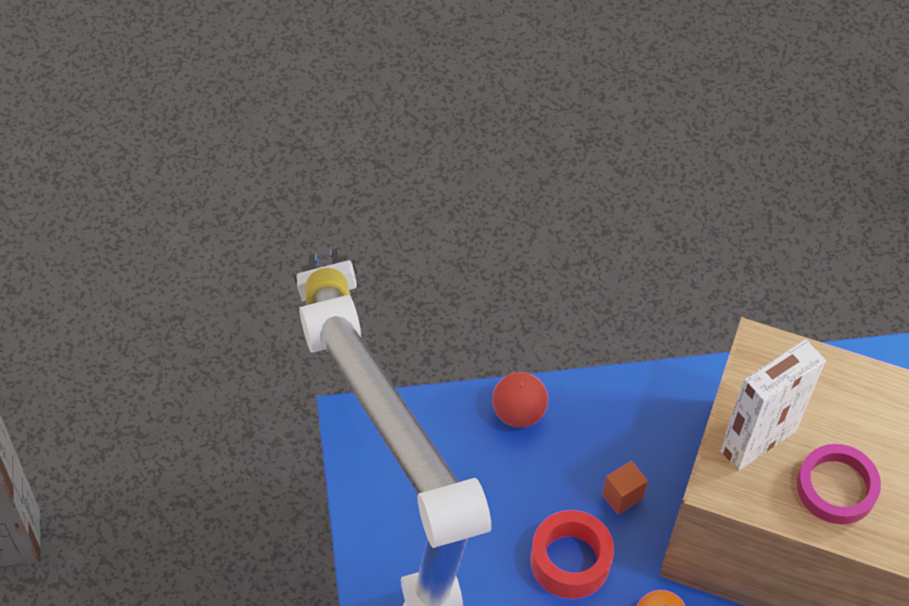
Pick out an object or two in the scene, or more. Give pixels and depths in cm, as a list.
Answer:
- box (772, 404): 205.9 cm

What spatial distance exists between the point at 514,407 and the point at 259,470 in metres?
1.02

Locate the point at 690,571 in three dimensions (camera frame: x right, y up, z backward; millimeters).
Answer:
(321, -365, -2311)

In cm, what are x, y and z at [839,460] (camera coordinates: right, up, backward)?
(49.6, -20.3, -219.3)

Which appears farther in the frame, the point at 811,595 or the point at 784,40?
the point at 784,40

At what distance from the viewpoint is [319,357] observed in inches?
135.94

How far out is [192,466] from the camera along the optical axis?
3.31 m

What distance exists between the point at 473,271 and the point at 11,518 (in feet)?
3.58

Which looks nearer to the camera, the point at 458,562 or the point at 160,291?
the point at 458,562

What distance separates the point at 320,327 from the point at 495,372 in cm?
129.3

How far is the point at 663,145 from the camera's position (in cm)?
376.7

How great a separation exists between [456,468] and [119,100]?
66.68 inches

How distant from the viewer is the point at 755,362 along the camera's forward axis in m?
2.27

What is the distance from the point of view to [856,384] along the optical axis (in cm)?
225.8

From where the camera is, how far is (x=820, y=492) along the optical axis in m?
2.17

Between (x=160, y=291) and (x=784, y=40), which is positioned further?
(x=784, y=40)

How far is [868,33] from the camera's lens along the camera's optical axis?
12.990 feet

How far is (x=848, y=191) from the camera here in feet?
12.18
